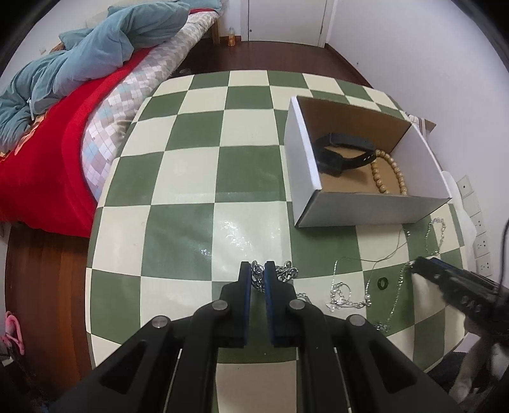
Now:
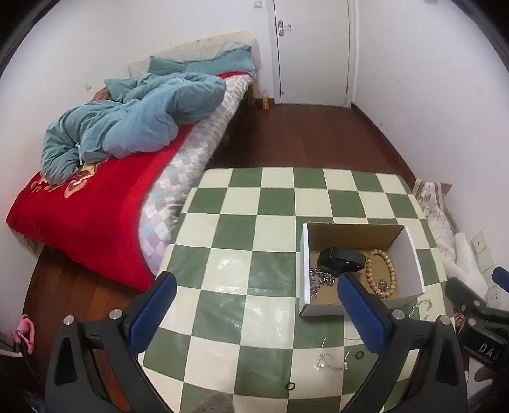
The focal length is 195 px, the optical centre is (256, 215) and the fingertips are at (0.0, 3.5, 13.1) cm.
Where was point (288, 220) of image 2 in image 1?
[265, 113]
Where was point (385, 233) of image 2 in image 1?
[390, 127]
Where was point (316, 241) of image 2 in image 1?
[311, 118]
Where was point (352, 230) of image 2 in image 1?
[352, 115]
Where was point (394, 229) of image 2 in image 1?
[400, 124]
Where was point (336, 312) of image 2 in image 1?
[348, 220]
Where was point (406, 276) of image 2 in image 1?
[422, 181]
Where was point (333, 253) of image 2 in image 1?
[334, 139]
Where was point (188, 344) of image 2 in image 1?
[138, 290]
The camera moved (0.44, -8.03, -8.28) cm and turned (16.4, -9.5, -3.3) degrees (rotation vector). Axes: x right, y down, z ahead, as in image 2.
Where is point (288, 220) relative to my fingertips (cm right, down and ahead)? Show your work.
Match in image 1: (265, 113)
Lens distortion: too large to triangulate
Depth by eye ≈ 37.2 cm
Right of the camera ≈ 6.2 cm
Down from the camera ≈ 0.8 cm
From the fingertips = (right, down, depth) − fingertips = (6.2, 0.8, 37.2) − (0.0, 3.5, 13.1) = (6.2, -2.7, 24.1) cm
Would closing now pinch that exact spot? no
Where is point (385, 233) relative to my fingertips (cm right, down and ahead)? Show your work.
Match in image 1: (390, 127)
Lens distortion: too large to triangulate
Depth by eye ≈ 27.2 cm
Right of the camera ≈ 21.6 cm
Down from the camera ≈ 2.9 cm
From the fingertips = (right, down, depth) − fingertips = (21.6, 2.9, 27.2) − (0.0, 3.5, 13.1) = (21.6, -0.6, 14.1) cm
Would closing now pinch that exact spot? no
